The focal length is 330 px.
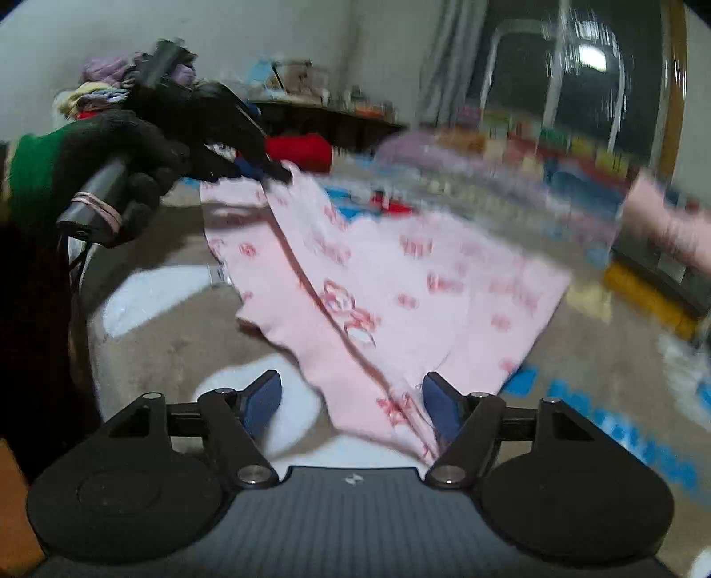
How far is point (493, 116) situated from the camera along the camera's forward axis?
155.6 centimetres

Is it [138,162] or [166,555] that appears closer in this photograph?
[166,555]

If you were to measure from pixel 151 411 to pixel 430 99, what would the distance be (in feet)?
6.674

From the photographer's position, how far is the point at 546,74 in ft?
4.192

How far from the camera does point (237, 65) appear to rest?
1.497 meters

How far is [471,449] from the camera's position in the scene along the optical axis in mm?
64

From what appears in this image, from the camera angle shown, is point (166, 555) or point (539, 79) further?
point (539, 79)

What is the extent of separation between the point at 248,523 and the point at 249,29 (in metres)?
2.229

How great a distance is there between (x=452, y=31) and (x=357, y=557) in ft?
7.183

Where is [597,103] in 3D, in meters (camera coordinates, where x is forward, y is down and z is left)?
(1.146, -1.041, -1.303)

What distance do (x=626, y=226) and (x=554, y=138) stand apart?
144.9 cm

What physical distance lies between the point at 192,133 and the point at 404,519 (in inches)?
10.78

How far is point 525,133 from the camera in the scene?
147.3 centimetres

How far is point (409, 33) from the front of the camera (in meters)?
1.667

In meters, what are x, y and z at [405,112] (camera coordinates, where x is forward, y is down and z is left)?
(1.866, -1.204, -0.348)

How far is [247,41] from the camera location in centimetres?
145.1

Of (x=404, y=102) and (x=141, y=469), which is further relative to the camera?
(x=404, y=102)

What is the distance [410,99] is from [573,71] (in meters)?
1.066

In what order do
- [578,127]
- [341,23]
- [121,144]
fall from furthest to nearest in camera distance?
1. [341,23]
2. [578,127]
3. [121,144]

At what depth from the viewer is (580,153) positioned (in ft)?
4.293

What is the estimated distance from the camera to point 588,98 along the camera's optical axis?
46.20 inches

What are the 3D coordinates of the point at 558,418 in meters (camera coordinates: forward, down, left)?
(0.073, 0.032, -0.056)

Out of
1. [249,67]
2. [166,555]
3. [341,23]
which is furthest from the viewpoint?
[341,23]
